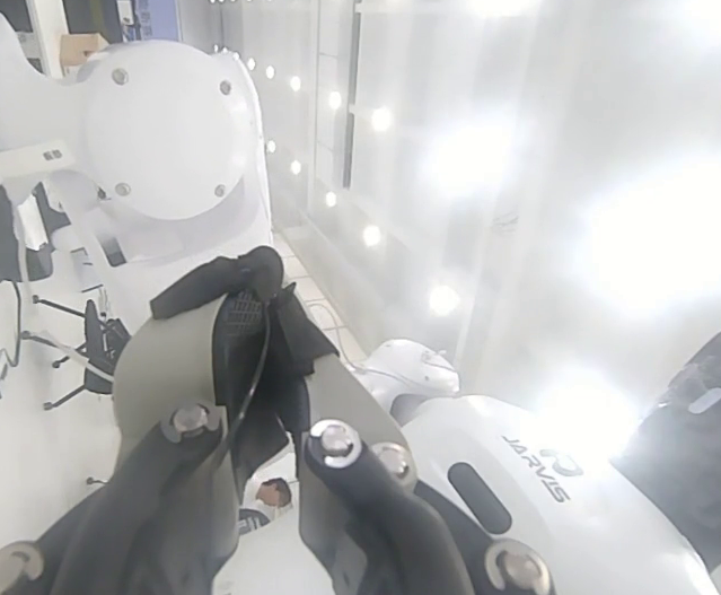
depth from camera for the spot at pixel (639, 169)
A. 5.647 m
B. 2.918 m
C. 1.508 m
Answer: B
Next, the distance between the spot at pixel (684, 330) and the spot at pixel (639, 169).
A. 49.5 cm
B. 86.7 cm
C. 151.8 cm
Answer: B
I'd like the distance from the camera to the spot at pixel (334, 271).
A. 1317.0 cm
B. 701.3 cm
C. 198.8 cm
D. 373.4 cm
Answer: B
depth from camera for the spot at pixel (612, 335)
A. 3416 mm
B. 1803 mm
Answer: A
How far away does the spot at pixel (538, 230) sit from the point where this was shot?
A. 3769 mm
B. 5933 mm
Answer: A
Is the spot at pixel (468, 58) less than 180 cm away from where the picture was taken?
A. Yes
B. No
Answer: B
